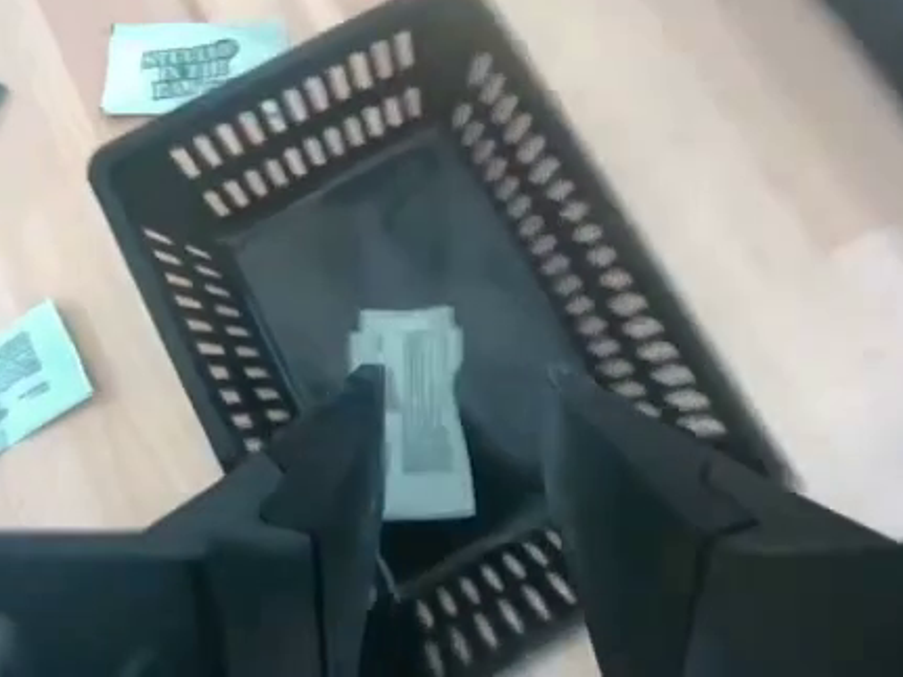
the black slatted bin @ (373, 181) observed depth (centimeters)	22.2
EE vertical move in image to aim at the black slatted bin	up
the black slatted bin side-to-side offset from the jaws (centimeters; use signs: + is right)	-1.7
